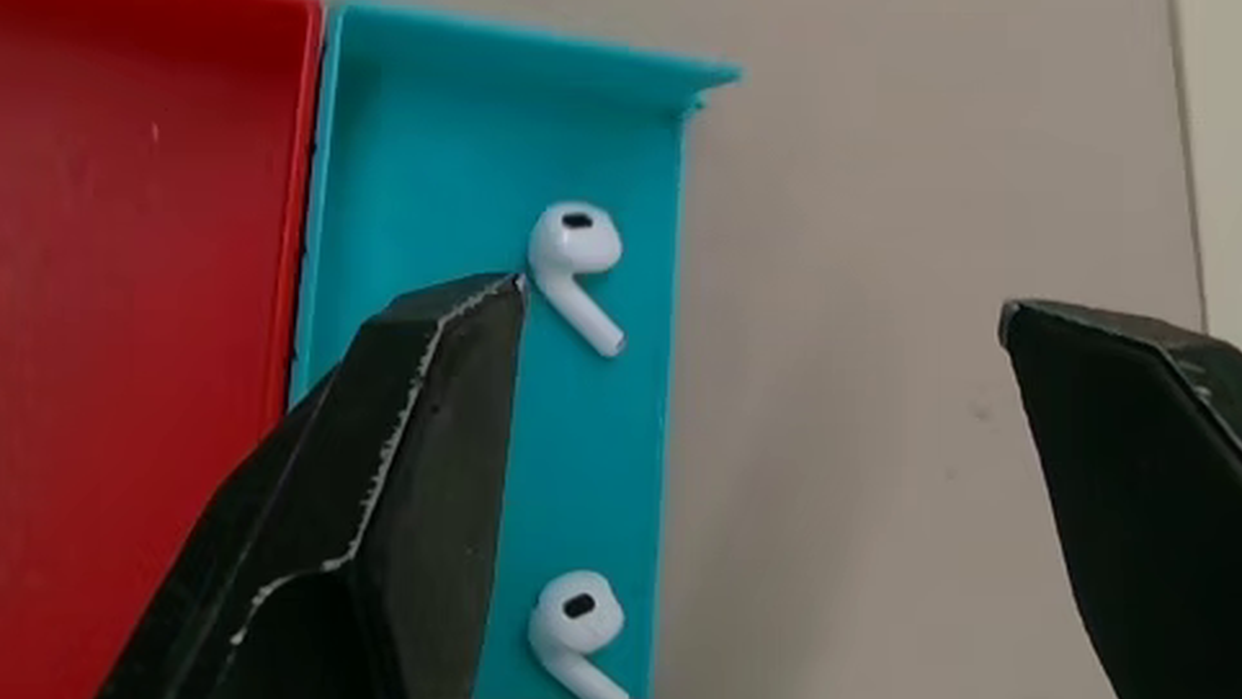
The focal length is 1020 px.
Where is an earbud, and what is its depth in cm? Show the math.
Pixel: (575, 620)
Edges: (532, 646), (614, 639)
Size in the image = √((614 − 532)² + (646 − 639)²) = 82 px
Real size ≈ 1.5 cm
Depth = focal length × real size / size in the image = 1020 × 1.5 / 82 = 18.7 cm
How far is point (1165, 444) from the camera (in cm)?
7.4
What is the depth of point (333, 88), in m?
0.166
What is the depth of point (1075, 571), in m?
0.089
